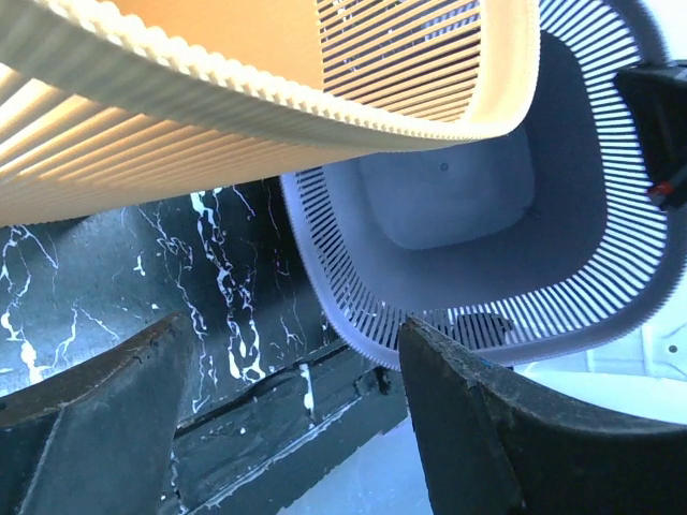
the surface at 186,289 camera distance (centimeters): 38.8
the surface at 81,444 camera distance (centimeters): 7.0
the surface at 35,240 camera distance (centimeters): 29.8
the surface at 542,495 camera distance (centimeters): 6.5
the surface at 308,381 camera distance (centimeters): 49.9
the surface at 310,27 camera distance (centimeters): 24.0
